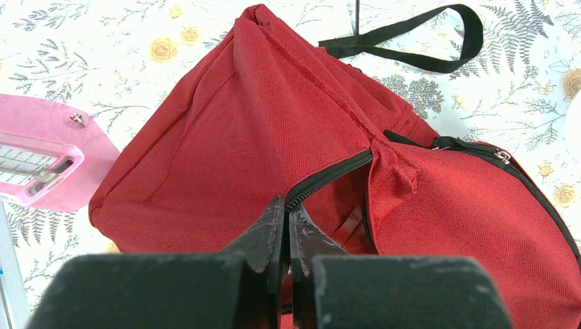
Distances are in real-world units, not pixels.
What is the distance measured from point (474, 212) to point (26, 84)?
52.2 cm

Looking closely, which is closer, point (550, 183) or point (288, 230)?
point (288, 230)

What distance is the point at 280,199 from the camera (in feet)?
0.46

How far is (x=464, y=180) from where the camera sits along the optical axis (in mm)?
215

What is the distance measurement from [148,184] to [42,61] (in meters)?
0.28

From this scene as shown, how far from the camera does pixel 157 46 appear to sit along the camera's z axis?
0.38m

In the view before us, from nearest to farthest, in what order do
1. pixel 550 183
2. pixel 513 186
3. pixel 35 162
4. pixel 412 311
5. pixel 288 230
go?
pixel 412 311 < pixel 288 230 < pixel 513 186 < pixel 35 162 < pixel 550 183

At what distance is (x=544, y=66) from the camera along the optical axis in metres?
0.37

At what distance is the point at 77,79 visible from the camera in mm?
375

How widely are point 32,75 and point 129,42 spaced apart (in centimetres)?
13.1

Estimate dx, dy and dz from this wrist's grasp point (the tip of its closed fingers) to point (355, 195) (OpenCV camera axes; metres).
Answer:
(0.053, 0.003, 0.083)

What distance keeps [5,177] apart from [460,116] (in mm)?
488

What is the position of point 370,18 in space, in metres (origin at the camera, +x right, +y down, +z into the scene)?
(0.102, -0.194, 0.380)

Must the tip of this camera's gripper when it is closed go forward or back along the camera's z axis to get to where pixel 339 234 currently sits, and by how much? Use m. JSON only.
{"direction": "forward", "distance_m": 0.089}

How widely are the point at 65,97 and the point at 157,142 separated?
0.725 feet

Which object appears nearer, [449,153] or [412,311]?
[412,311]

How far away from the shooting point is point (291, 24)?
1.245 ft

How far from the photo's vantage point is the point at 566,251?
0.717ft

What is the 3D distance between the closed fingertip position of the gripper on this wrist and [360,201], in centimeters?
10.0

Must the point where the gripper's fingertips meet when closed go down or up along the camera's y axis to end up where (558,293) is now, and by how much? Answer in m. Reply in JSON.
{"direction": "down", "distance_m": 0.077}

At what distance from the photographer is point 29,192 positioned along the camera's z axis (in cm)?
29.5

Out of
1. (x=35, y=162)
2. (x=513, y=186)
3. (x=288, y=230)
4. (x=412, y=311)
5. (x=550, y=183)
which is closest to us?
(x=412, y=311)

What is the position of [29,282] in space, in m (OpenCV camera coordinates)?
(-0.317, 0.138, 0.352)

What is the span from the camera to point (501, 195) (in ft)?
0.71

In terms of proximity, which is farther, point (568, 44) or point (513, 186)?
point (568, 44)

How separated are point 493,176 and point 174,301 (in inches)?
9.77

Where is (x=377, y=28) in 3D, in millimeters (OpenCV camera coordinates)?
(111, -180, 378)
